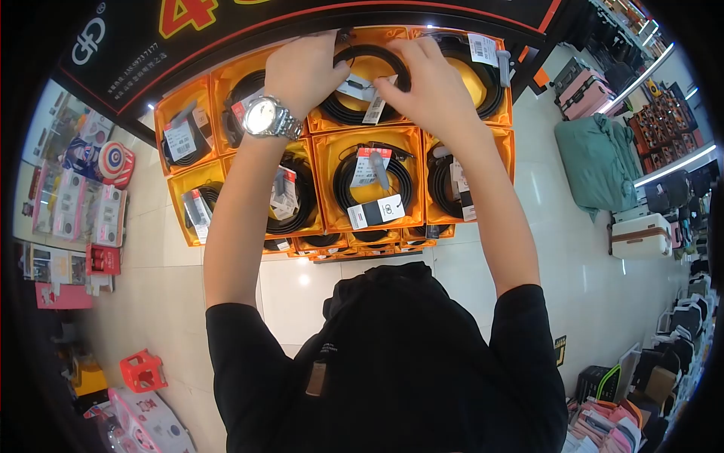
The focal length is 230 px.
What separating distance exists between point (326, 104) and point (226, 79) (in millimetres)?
190

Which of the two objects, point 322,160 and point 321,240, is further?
point 321,240

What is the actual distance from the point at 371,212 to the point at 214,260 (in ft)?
0.73

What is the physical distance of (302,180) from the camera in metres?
0.33

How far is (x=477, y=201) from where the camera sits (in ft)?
0.85

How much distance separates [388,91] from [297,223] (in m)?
0.24

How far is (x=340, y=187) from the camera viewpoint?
1.084 ft

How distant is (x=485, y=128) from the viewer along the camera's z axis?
0.686 feet

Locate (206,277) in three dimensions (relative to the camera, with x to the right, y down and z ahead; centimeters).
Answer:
(-19.1, 4.8, 21.8)

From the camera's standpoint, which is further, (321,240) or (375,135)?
(321,240)

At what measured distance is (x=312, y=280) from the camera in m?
4.31

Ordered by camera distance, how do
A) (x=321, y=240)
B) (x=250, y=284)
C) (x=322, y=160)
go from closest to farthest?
(x=250, y=284)
(x=322, y=160)
(x=321, y=240)

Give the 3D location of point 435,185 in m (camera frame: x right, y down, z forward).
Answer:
(0.097, -0.075, 0.335)

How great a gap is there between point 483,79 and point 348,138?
0.24 metres

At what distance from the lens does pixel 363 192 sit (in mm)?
370

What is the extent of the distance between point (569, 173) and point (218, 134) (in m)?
2.39

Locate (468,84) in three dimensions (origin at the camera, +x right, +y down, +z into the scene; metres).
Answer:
(0.156, -0.241, 0.290)

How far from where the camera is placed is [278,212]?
1.258 feet

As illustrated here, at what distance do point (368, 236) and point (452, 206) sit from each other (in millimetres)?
331

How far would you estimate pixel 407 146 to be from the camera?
0.34 m

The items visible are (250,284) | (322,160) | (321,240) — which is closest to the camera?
(250,284)

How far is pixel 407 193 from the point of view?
34.2 centimetres
